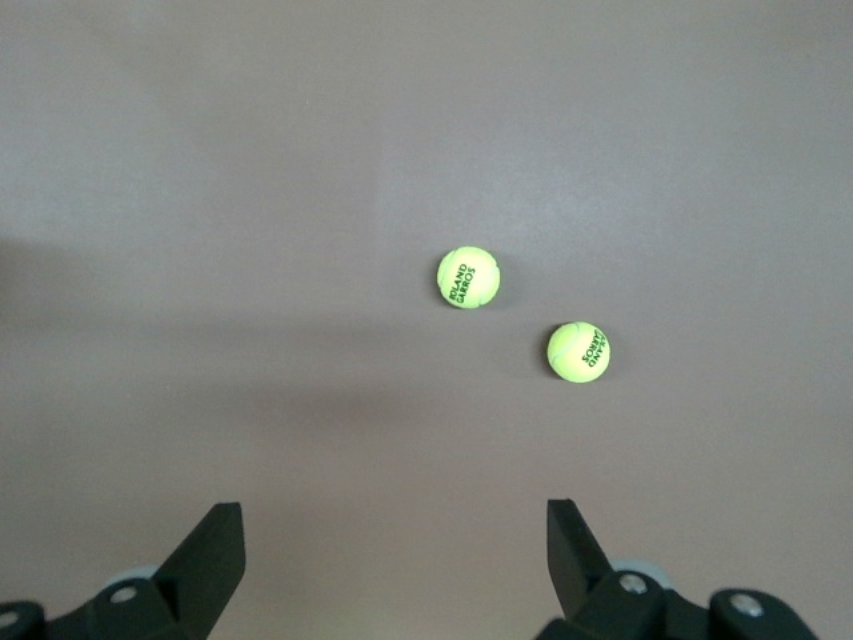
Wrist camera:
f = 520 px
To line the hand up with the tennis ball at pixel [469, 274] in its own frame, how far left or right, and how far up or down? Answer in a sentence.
It's 5.6 cm right and 6.6 cm up.
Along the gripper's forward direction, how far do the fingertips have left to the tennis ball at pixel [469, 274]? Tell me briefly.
Close to 38.8 cm.
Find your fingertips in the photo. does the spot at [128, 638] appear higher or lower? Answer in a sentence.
In the photo, the spot at [128, 638] appears lower than the fingertips.
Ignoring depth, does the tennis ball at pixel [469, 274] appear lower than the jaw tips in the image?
No.
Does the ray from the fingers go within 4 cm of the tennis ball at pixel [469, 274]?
No.
